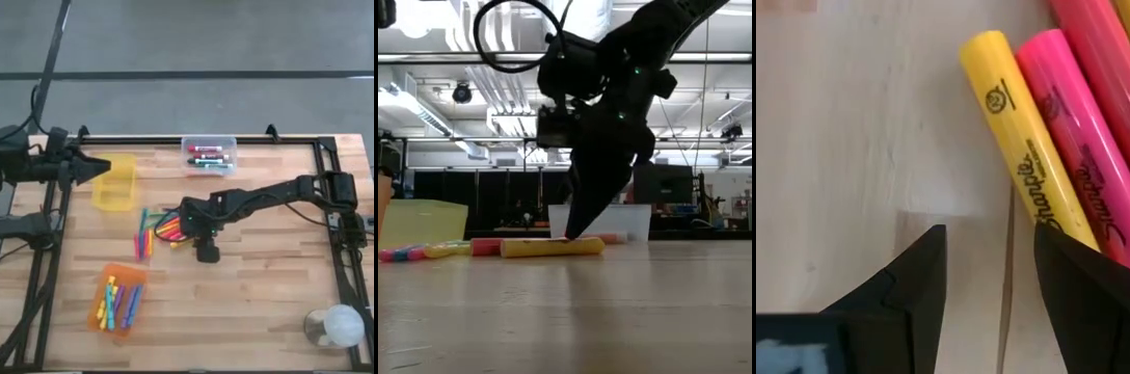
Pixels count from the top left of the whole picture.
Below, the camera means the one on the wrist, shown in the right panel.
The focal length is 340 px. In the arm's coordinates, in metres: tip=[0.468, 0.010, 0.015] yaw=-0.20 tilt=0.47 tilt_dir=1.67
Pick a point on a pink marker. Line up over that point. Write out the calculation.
Pink marker: at (1082, 170)
Where the gripper would land: (999, 237)
Error right in the picture: about 0.028 m
Error up in the picture: about 0.023 m
Picture right, in the arm's axes = (cos(yaw), sin(yaw)) = (cos(-0.20), sin(-0.20)) = (0.980, -0.199)
Picture up, in the arm's axes = (-sin(yaw), cos(yaw)) = (0.199, 0.980)
Move = error right * picture right + error up * picture up = 0.028 * (0.980, -0.199) + 0.023 * (0.199, 0.980) = (0.032, 0.017) m
Goal = tip + move = (0.468, 0.010) + (0.032, 0.017) = (0.500, 0.027) m
Length of the move = sqrt(0.032^2 + 0.017^2) = 0.036 m
Lined up to begin with (within 0.02 m)? 0.036 >= 0.02, so no
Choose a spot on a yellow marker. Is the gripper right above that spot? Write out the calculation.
Yellow marker: at (1027, 161)
Where the gripper would land: (999, 237)
Error right in the picture: about 0.010 m
Error up in the picture: about 0.026 m
Picture right, in the arm's axes = (cos(yaw), sin(yaw)) = (cos(-0.20), sin(-0.20)) = (0.980, -0.199)
Picture up, in the arm's axes = (-sin(yaw), cos(yaw)) = (0.199, 0.980)
Move = error right * picture right + error up * picture up = 0.010 * (0.980, -0.199) + 0.026 * (0.199, 0.980) = (0.015, 0.023) m
Goal = tip + move = (0.468, 0.010) + (0.015, 0.023) = (0.483, 0.033) m
Length of the move = sqrt(0.015^2 + 0.023^2) = 0.027 m
Lined up (within 0.02 m)? 0.027 >= 0.02, so no
